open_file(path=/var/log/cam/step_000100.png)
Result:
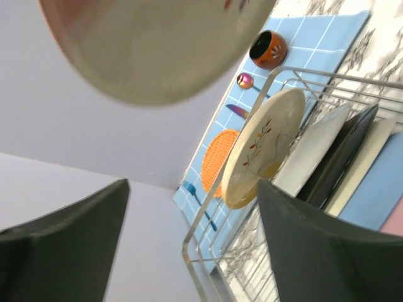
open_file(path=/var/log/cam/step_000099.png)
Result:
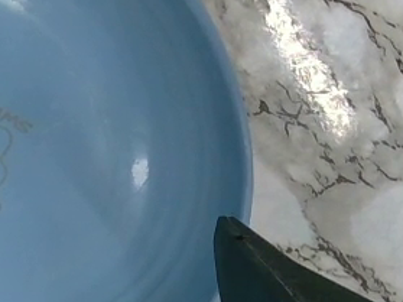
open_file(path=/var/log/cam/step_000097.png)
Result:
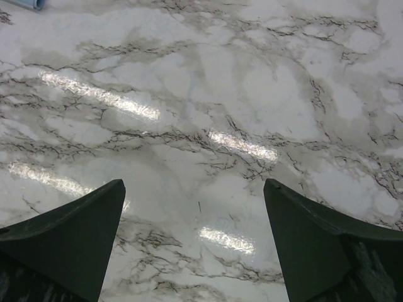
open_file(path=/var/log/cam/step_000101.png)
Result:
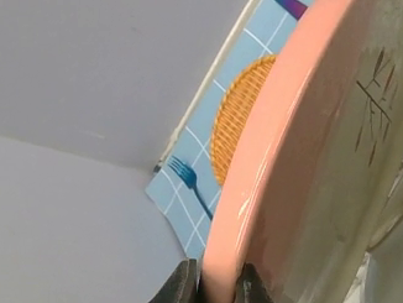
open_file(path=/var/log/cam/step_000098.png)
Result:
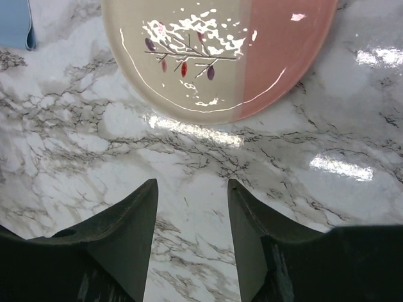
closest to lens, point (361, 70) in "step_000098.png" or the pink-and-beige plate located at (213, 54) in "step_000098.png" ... point (361, 70) in "step_000098.png"
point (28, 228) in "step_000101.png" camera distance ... 58.0 cm
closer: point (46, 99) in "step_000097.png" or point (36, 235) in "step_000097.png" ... point (36, 235) in "step_000097.png"
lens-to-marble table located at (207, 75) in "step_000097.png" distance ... 27.5 cm
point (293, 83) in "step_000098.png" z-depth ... 19.4 cm
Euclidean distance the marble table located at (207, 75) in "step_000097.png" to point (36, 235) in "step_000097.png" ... 23.6 cm
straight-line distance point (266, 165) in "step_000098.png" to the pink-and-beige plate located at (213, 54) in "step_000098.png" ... 11.3 cm
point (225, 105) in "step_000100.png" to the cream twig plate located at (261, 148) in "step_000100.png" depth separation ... 37.9 cm
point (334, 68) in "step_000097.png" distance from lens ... 27.8 cm
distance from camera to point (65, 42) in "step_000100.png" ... 13.9 cm
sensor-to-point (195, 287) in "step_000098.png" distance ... 34.6 cm
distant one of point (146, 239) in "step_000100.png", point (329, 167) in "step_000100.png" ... point (146, 239) in "step_000100.png"
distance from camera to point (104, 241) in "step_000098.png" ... 6.9 cm
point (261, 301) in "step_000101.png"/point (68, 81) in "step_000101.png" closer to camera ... point (261, 301) in "step_000101.png"
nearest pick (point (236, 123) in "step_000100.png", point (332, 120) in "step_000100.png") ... point (332, 120) in "step_000100.png"
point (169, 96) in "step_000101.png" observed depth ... 76.9 cm
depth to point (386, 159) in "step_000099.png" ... 21.6 cm
